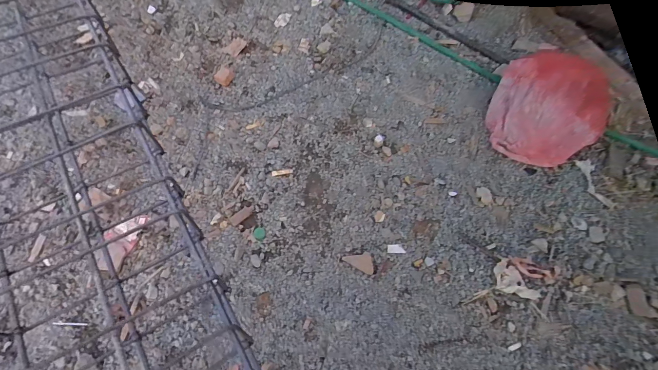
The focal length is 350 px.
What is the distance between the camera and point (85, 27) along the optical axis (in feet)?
3.571

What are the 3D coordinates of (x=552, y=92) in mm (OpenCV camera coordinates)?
(605, -251, 948)

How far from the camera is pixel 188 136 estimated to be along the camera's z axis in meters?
1.013

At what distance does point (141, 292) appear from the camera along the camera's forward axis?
836mm

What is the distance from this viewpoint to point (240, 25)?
1.189 metres

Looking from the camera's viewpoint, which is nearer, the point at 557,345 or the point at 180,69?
the point at 557,345

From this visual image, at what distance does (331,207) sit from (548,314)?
0.581m

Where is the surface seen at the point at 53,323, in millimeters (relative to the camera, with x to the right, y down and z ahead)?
(-628, 317, 800)

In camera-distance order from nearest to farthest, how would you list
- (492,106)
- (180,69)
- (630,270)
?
(630,270) < (492,106) < (180,69)

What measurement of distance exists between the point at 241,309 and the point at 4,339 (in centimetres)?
52.5

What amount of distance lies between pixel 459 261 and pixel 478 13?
857 mm

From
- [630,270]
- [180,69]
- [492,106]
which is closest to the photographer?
[630,270]

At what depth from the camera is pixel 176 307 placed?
82.5 centimetres

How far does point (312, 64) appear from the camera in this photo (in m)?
1.117

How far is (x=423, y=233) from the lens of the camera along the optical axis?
894 mm

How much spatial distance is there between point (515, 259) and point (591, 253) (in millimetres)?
169

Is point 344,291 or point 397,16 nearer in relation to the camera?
point 344,291

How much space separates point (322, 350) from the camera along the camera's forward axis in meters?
0.802

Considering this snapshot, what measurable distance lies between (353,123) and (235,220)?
436 millimetres

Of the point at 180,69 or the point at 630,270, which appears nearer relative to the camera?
the point at 630,270

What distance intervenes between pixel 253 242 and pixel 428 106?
0.637 meters

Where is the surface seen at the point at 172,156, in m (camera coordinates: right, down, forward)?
(-0.442, -0.082, 0.991)

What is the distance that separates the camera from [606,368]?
81.4 cm
